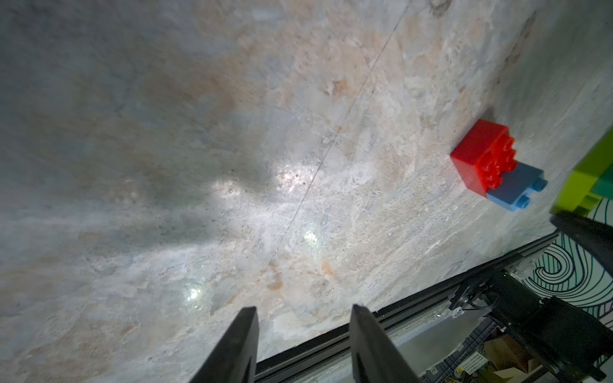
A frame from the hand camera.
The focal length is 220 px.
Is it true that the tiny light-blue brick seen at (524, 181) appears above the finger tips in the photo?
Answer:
yes
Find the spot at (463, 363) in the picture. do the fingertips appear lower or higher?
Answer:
higher
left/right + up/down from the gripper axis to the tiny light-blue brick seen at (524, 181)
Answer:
right: 16.9 cm, up: 2.3 cm
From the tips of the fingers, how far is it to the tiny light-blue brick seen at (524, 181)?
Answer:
19.2 cm
